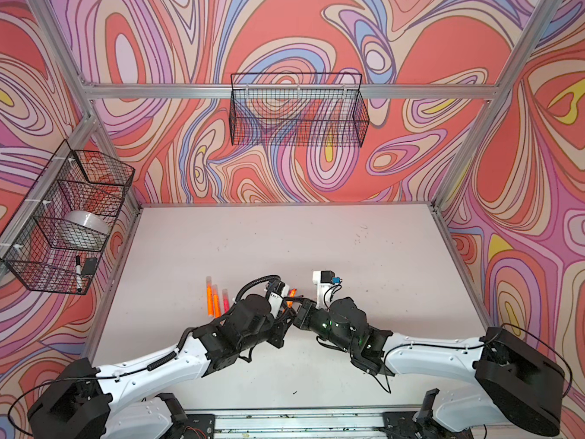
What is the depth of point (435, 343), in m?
0.541
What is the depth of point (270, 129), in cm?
104.5
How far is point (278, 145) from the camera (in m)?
1.102
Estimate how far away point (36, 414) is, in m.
0.432
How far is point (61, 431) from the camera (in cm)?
40.6
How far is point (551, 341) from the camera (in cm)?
76.5
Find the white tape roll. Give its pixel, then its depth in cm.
(87, 223), 74.3 cm
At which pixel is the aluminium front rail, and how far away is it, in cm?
(324, 429), 75.9 cm
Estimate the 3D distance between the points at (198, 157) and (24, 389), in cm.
79.8
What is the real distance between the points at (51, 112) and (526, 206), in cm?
125.8
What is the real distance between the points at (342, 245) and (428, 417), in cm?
58.5
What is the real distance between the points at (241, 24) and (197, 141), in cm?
38.1
